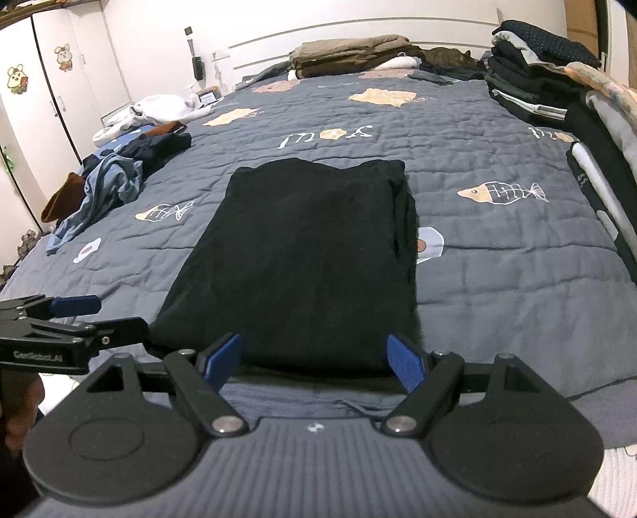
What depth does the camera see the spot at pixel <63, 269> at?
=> Seen from the camera, the spot at pixel <63, 269> lies at a depth of 0.431 m.
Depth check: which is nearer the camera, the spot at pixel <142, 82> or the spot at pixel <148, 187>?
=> Between the spot at pixel <142, 82> and the spot at pixel <148, 187>, the lens is nearest to the spot at pixel <148, 187>.
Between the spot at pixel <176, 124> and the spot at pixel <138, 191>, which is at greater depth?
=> Depth comparison of the spot at pixel <176, 124> and the spot at pixel <138, 191>: the farther is the spot at pixel <176, 124>.
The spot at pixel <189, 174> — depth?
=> The spot at pixel <189, 174> is at a depth of 0.593 m.
